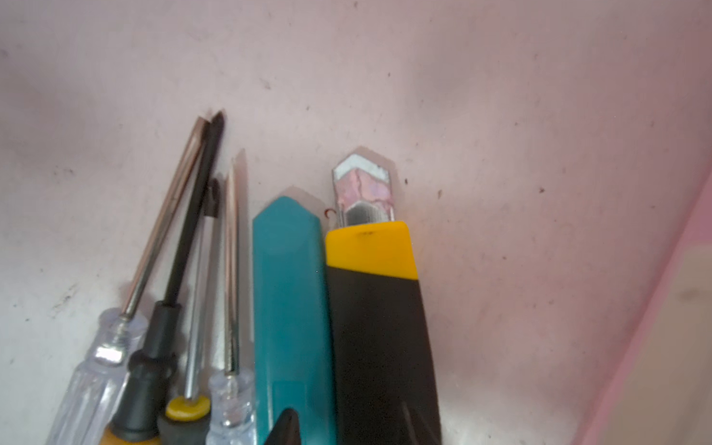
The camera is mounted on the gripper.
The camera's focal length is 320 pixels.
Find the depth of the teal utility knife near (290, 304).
4.2 inches.
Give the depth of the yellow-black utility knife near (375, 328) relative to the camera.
4.1 inches.
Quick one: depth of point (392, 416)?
4.0 inches.
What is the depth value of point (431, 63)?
4.6 inches.
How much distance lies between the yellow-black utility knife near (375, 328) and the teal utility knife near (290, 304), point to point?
1.2 inches.
